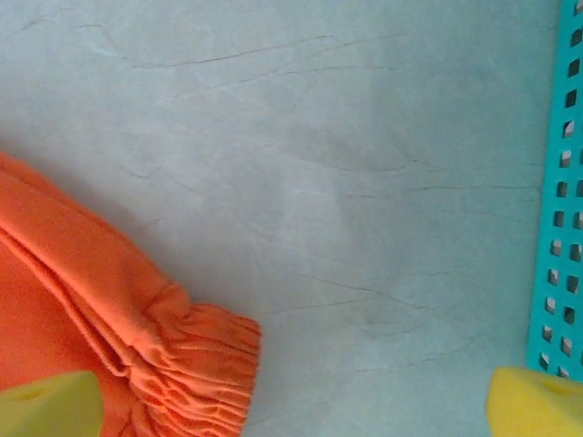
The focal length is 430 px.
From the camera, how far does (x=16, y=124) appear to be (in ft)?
0.492

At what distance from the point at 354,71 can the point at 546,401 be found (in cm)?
12.6

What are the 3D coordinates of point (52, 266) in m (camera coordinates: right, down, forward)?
(-0.077, 0.015, 0.136)

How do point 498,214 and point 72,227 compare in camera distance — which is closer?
point 72,227

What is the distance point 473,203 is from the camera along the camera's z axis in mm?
170

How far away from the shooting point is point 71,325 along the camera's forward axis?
14.4 cm

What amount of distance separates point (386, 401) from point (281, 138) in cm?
11.2

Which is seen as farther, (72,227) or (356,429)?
(356,429)

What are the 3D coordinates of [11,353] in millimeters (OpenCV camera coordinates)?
(-97, 47, 144)

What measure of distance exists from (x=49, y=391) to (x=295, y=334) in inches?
3.92

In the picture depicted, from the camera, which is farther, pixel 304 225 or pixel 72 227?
pixel 304 225

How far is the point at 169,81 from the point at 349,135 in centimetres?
6.9

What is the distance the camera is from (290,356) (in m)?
0.165

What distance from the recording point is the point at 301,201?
163 mm

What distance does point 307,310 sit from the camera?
165mm

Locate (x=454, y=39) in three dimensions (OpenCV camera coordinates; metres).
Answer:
(0.062, -0.068, 0.165)

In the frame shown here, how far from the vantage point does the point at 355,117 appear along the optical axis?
163mm

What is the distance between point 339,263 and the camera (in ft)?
0.543

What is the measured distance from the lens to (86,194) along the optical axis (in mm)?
154

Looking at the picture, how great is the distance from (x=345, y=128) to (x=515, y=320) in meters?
0.105

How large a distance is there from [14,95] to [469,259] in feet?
0.591
